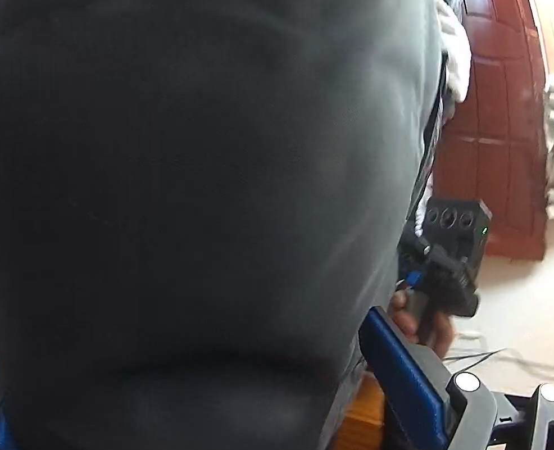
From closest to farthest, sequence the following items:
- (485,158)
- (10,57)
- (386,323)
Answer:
(10,57)
(386,323)
(485,158)

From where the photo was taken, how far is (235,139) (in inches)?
2.22

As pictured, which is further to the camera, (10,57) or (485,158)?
(485,158)

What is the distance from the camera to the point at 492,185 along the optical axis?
4.522ft

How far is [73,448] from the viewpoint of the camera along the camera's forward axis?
0.058 meters

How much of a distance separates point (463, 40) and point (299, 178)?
4.427 ft

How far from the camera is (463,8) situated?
128.6cm

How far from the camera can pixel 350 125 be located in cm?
6.8

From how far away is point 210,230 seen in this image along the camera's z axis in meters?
0.059

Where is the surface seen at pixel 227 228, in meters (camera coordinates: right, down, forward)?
(-0.009, 0.001, 0.060)

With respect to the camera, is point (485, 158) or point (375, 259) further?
point (485, 158)

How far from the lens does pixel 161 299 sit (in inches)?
2.33

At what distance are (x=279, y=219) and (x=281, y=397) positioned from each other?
47 mm

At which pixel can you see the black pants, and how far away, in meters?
[199, 144], 0.054 meters

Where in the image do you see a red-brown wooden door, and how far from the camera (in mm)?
(496, 122), 1319 mm

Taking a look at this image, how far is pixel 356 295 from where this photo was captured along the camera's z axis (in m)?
0.089

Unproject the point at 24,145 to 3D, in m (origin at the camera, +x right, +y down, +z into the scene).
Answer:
(-0.045, -0.014, 0.048)

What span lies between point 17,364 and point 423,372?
104mm

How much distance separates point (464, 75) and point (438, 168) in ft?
1.700
